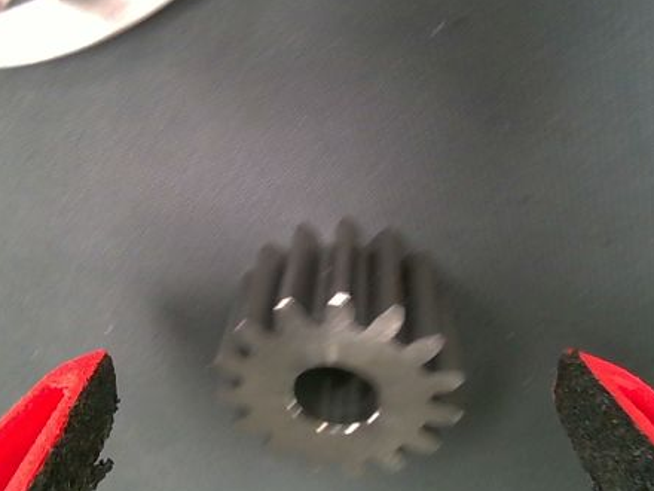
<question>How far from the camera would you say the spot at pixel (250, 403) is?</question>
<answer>About 3.9 in.</answer>
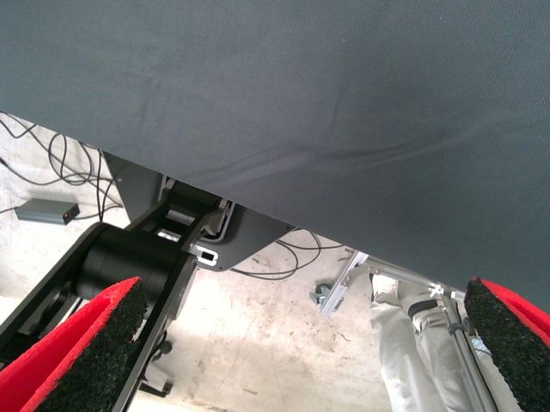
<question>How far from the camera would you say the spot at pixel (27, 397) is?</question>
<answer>About 2.4 in.</answer>
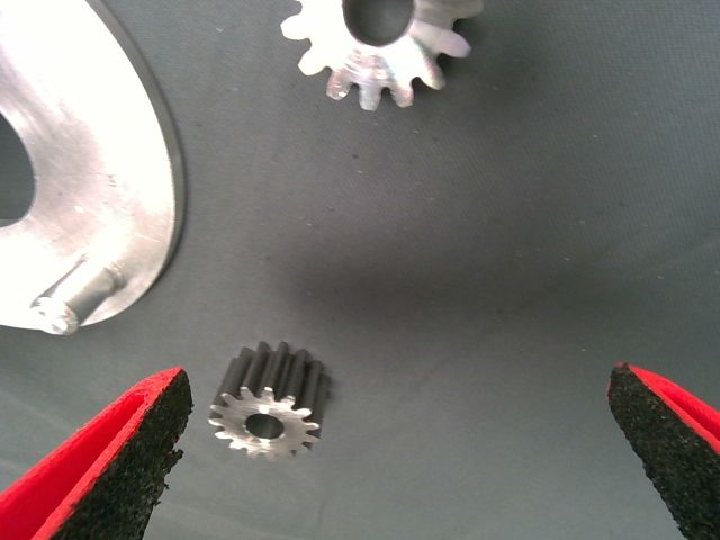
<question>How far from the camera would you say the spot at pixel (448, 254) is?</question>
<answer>About 5.7 in.</answer>
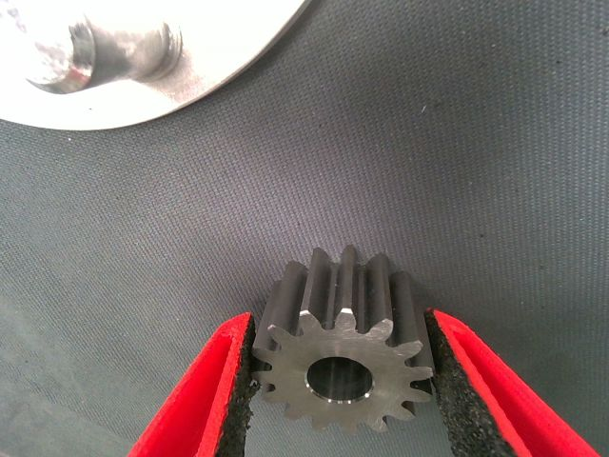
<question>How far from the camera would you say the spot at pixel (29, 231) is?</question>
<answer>About 4.1 in.</answer>
